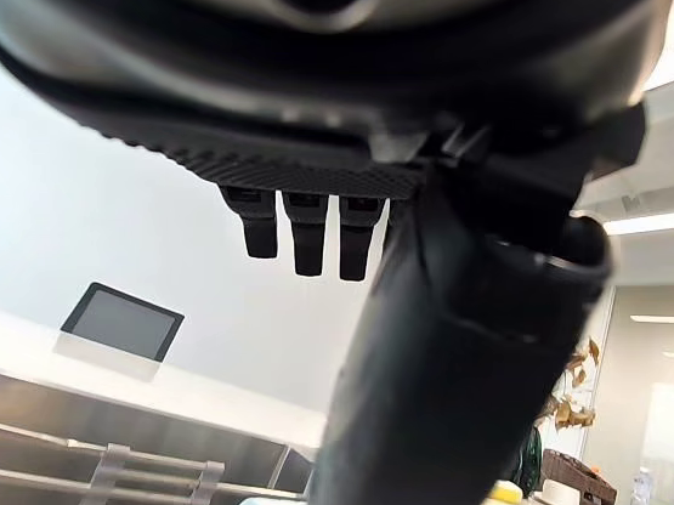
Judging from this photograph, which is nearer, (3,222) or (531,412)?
(531,412)

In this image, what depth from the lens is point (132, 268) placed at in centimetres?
155.7

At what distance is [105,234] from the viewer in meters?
1.524

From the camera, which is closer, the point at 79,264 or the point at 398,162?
the point at 398,162

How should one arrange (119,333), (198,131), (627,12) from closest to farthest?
1. (627,12)
2. (198,131)
3. (119,333)

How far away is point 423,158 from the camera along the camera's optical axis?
61 mm

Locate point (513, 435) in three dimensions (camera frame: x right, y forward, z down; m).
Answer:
(0.030, 0.059, 0.031)

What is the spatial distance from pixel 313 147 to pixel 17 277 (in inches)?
68.45

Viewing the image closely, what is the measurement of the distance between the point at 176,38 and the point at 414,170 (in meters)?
0.041

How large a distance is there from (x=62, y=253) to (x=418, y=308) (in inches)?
68.13

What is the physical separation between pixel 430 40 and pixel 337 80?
0.013 metres

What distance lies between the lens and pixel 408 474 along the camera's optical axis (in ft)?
0.212

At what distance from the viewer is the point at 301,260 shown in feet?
0.594

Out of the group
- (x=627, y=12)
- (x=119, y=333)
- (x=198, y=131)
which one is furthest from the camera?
(x=119, y=333)

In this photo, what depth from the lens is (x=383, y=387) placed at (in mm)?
67

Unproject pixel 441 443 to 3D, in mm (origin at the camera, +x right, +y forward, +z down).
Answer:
(18, 61, 33)

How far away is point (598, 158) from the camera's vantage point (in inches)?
2.18

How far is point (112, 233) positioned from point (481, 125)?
1.734 m

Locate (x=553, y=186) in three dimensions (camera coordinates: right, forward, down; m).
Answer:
(0.032, 0.054, -0.010)

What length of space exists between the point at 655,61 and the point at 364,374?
69mm

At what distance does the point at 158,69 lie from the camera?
0.192ft

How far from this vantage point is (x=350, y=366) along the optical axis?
0.079 meters

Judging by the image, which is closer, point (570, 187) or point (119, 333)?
point (570, 187)
